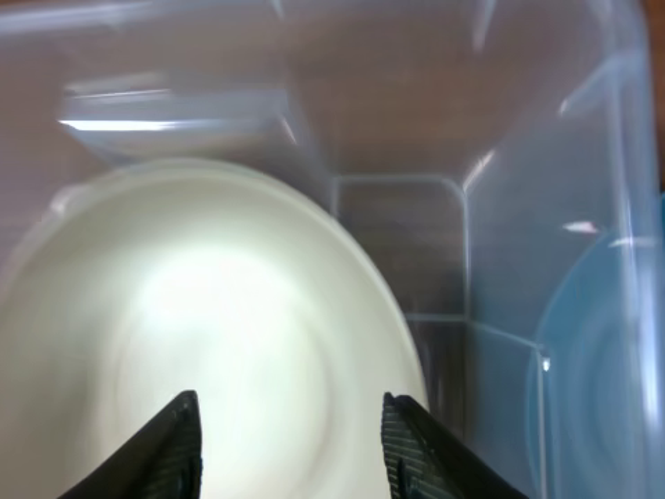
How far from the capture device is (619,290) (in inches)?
8.98

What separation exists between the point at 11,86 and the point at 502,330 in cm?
34.4

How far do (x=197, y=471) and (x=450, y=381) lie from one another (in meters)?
0.168

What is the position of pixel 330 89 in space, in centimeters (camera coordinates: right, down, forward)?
(-0.2, -9.3, 26.1)

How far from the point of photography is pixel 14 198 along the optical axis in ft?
0.906

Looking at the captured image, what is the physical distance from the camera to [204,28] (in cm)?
27.8

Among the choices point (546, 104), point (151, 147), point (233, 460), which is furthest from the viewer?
point (151, 147)

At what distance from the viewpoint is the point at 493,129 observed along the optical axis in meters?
0.247

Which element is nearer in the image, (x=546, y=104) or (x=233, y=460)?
(x=233, y=460)

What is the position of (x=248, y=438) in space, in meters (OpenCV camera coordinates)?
(-0.042, 0.095, 0.223)

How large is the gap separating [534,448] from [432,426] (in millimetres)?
178

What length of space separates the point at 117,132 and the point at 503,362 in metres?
0.260

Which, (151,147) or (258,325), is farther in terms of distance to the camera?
(151,147)

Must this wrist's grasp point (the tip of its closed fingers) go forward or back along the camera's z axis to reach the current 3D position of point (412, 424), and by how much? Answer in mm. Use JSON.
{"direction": "back", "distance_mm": 18}

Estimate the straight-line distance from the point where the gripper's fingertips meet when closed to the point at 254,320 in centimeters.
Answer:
14.2

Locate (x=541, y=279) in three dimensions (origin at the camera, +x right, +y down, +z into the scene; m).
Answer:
(0.104, 0.015, 0.233)

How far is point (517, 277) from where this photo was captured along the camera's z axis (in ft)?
0.769

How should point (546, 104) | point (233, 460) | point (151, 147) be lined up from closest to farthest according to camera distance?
point (233, 460) < point (546, 104) < point (151, 147)

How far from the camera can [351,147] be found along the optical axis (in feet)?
0.836

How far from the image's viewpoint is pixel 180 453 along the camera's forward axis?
0.076m

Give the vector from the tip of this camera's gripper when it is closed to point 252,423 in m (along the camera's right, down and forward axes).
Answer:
(-0.034, 0.053, 0.130)

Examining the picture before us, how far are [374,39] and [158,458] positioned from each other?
255 mm

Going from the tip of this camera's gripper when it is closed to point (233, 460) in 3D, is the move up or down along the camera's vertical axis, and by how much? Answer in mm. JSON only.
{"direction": "down", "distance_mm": 71}

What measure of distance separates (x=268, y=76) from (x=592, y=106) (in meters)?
0.179

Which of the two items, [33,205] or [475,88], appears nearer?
[475,88]

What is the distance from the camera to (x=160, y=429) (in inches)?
2.82

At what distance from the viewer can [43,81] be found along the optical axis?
0.940 ft
